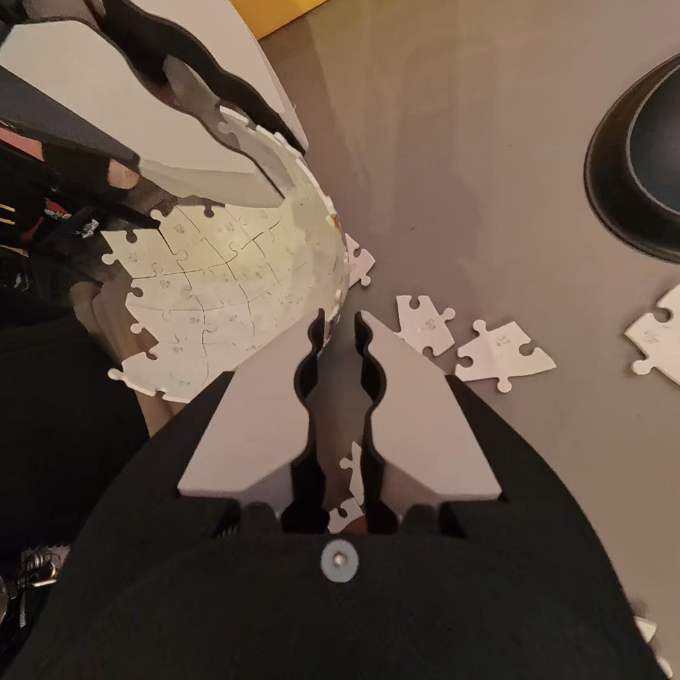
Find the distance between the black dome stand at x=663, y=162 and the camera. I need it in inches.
4.6
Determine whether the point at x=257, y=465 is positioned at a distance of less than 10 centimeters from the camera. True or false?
True
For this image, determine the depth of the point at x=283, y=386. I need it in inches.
3.5
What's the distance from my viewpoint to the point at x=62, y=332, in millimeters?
256
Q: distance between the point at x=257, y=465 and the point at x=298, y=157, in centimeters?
11.8
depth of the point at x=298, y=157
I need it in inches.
5.1
